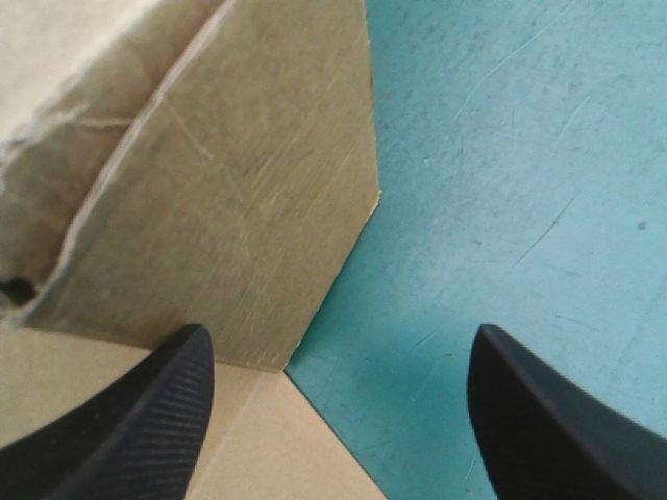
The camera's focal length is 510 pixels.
| deeper of pixel x=468, y=292 and pixel x=101, y=258 | pixel x=468, y=292 |
| pixel x=511, y=270 ↔ pixel x=512, y=110 distance (mm) | 81 |
| which nearer pixel x=112, y=267 vs pixel x=511, y=270 | pixel x=112, y=267 |
| pixel x=334, y=344 depth value (mm) | 250 |
